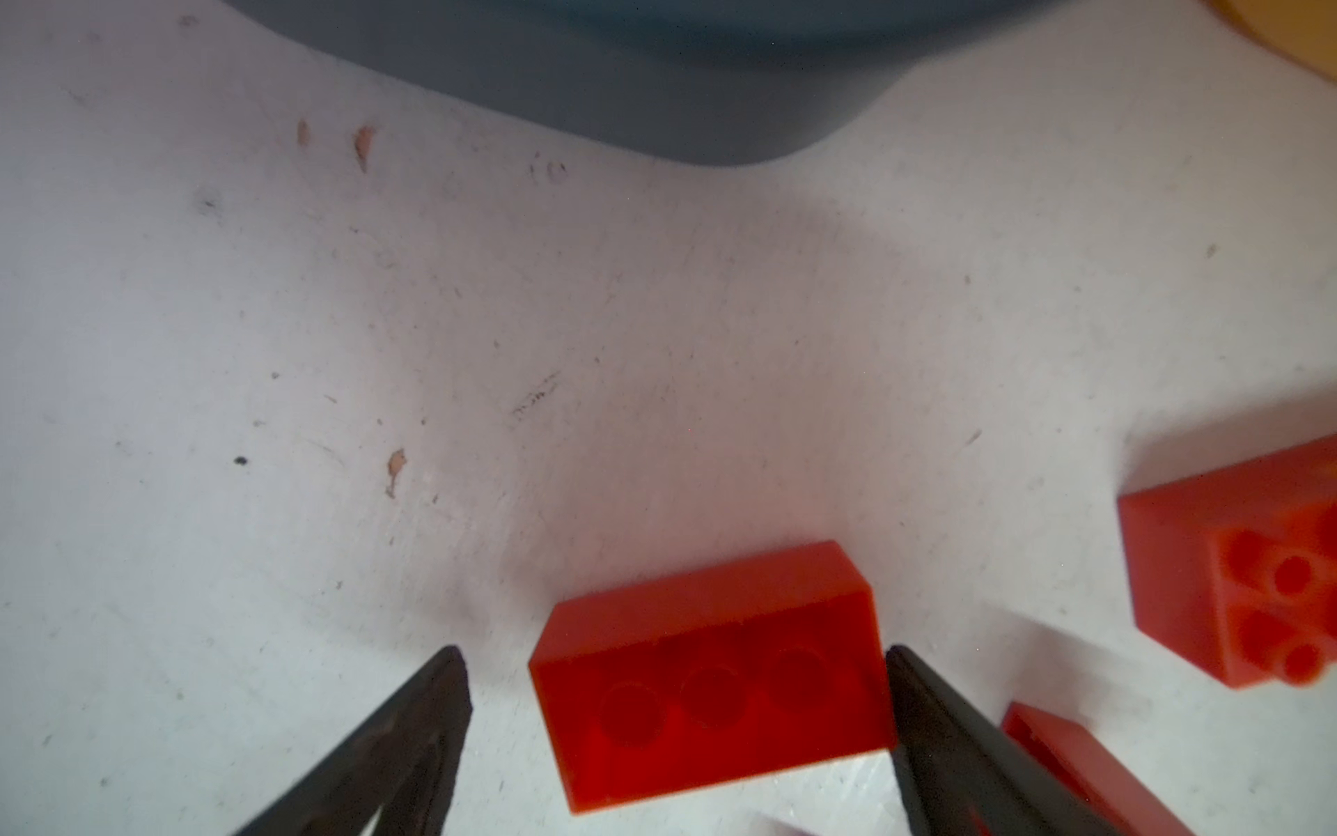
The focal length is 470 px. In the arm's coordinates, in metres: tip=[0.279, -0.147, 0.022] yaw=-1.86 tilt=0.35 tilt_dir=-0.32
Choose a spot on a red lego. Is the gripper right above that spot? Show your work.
Red lego: pixel (712, 674)
Spot straight below the gripper: (668, 680)
Gap right in the image ≈ 0.008 m
Gap up in the image ≈ 0.004 m
Image right, in the arm's axes = (cos(yaw), sin(yaw)) = (cos(-1.86), sin(-1.86)) = (-0.285, -0.958)
Image up, in the arm's axes = (-sin(yaw), cos(yaw)) = (0.958, -0.285)
Move = gap right × image right + gap up × image up = 0.008 × (-0.285, -0.958) + 0.004 × (0.958, -0.285) = (0.002, -0.009) m
Goal = tip + move = (0.279, -0.147) + (0.002, -0.009) = (0.281, -0.156) m
Distance to move = √(0.002² + (-0.009)²) = 0.009 m
Lined up (within 0.02 m)? 0.009 < 0.02, so yes
